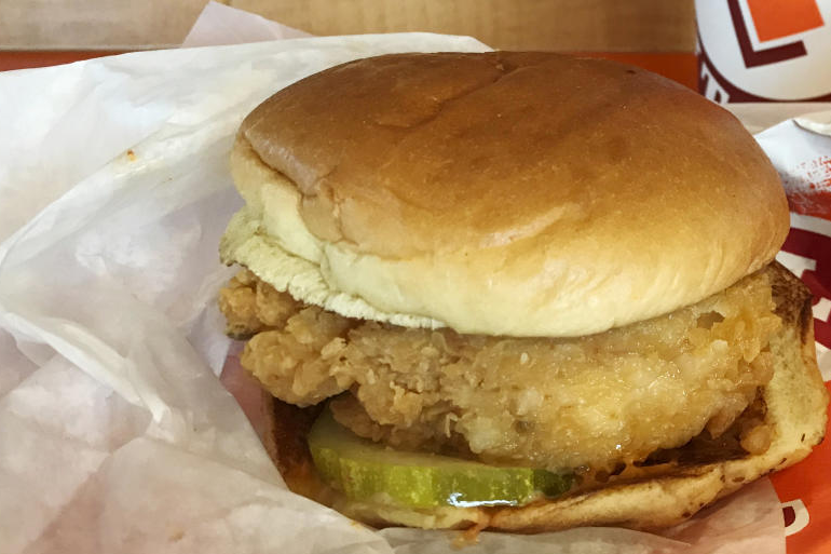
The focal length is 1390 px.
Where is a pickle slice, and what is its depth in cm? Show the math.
Location: (419, 474)
Edges: (309, 450), (567, 490)
Size in pixels = √((567 − 309)² + (490 − 450)²) = 261 px
Actual size ≈ 4.9 cm
Distance from the camera = focal length × actual size ÷ size in pixels = 1390 × 4.9 ÷ 261 = 26.1 cm
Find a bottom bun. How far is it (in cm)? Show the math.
Location: (622, 496)
Edges: (291, 488), (822, 416)
Size in pixels = √((822 − 291)² + (488 − 416)²) = 536 px
Actual size ≈ 10.5 cm
Distance from the camera = focal length × actual size ÷ size in pixels = 1390 × 10.5 ÷ 536 = 27.2 cm
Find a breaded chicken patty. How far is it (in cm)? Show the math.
Location: (522, 379)
Edges: (245, 367), (759, 388)
Size in pixels = √((759 − 245)² + (388 − 367)²) = 514 px
Actual size ≈ 9.9 cm
Distance from the camera = focal length × actual size ÷ size in pixels = 1390 × 9.9 ÷ 514 = 26.8 cm
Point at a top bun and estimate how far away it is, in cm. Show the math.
Location: (499, 192)
Edges: (237, 185), (785, 201)
Size in pixels = √((785 − 237)² + (201 − 185)²) = 548 px
Actual size ≈ 10.4 cm
Distance from the camera = focal length × actual size ÷ size in pixels = 1390 × 10.4 ÷ 548 = 26.4 cm
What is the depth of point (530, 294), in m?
0.25
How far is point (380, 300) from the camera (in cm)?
25.8
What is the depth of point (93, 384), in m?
0.28
